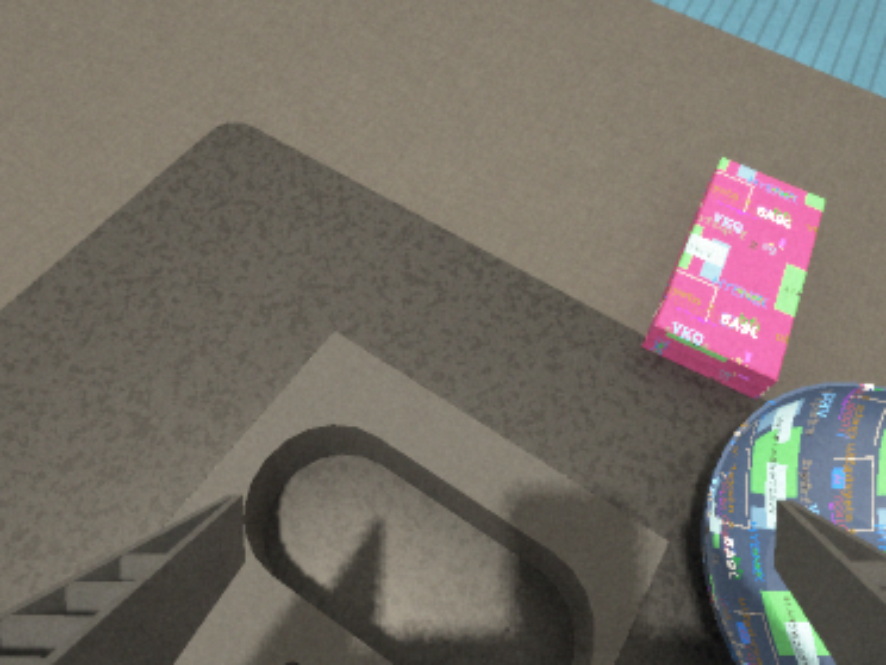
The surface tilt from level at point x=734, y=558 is 37°.
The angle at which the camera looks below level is 63°.
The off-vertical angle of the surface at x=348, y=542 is 90°.
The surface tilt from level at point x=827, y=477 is 33°.
